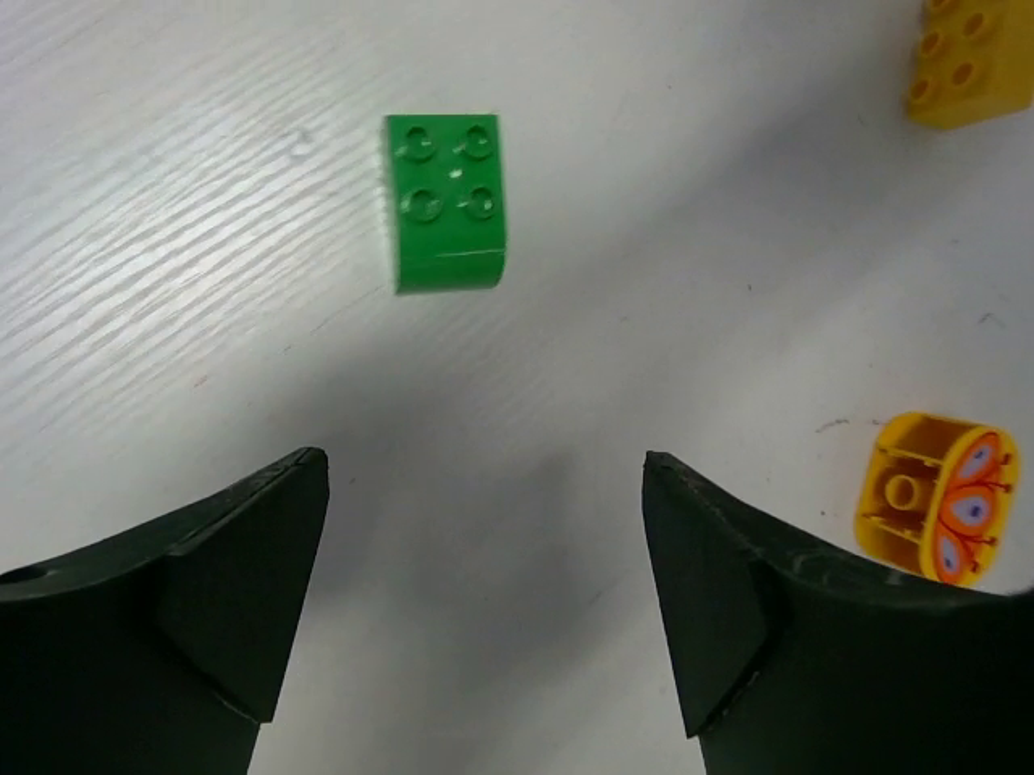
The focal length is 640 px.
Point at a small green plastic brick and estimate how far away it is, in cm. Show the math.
Location: (443, 157)
Edge pixels: (442, 115), (453, 288)
Size in pixels = sqrt((453 - 442)^2 + (288 - 115)^2) = 173 px
Physical size: about 4.7 cm
Depth = focal length * physical size / size in pixels = 640 * 4.7 / 173 = 17.4 cm
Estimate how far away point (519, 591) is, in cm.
21.9
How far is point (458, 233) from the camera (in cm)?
17.7
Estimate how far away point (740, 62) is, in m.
0.213
